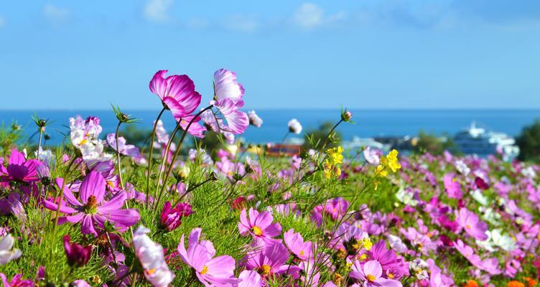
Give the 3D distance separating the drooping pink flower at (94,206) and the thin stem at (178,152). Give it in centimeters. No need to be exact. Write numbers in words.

Eight centimetres

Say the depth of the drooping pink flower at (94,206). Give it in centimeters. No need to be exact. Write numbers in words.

Sixty-six centimetres

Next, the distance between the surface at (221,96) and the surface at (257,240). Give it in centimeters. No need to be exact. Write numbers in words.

Fourteen centimetres

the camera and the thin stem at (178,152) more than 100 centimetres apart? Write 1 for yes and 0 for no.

0

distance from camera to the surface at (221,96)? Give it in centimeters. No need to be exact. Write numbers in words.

Seventy centimetres

